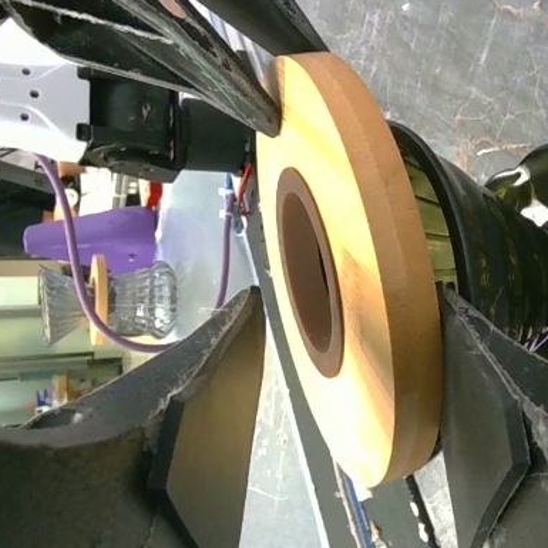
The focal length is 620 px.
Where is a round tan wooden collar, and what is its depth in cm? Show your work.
Position in the image: (349, 261)
Edge pixels: (308, 54), (392, 477)
Size in pixels = √((392 - 308)² + (477 - 54)²) = 431 px
Physical size ≈ 10.1 cm
Distance from the camera = focal length × physical size / size in pixels = 620 × 10.1 / 431 = 14.5 cm
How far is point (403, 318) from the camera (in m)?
0.121
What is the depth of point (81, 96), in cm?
45.7
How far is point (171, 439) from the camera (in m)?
0.071
